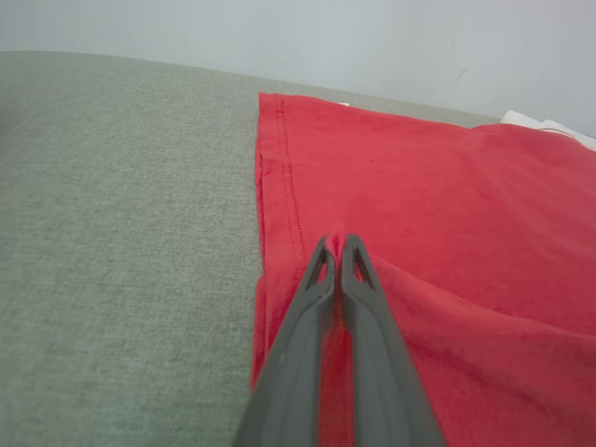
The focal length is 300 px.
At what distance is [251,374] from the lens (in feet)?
0.384

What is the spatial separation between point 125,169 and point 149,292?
8.7cm

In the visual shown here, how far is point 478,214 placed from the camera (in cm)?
19.1

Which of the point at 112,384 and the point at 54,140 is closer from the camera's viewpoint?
the point at 112,384

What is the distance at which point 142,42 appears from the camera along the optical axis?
0.465 metres

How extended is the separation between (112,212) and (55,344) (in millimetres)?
68

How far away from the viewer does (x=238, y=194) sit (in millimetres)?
183

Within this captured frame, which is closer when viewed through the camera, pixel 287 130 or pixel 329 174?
pixel 329 174

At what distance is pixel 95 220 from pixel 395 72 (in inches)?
17.67

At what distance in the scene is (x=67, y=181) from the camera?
0.178m

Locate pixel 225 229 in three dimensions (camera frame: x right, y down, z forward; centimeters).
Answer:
(-3.7, 0.3, 16.4)

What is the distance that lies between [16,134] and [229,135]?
0.129 metres

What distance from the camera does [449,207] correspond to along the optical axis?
193 millimetres

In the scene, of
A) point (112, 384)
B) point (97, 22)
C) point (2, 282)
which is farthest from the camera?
point (97, 22)

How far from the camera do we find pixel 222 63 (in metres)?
0.475

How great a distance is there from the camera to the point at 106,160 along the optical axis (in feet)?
0.635

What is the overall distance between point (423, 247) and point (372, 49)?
0.383 metres

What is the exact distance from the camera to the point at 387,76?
1.517ft

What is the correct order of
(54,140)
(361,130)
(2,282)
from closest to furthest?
(2,282) → (54,140) → (361,130)

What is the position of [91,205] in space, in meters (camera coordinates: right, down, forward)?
(-0.105, -0.009, 0.167)

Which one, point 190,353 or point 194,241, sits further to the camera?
point 194,241

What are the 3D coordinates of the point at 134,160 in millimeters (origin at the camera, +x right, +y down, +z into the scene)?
(-97, -37, 195)

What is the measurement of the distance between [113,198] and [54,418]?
0.104m
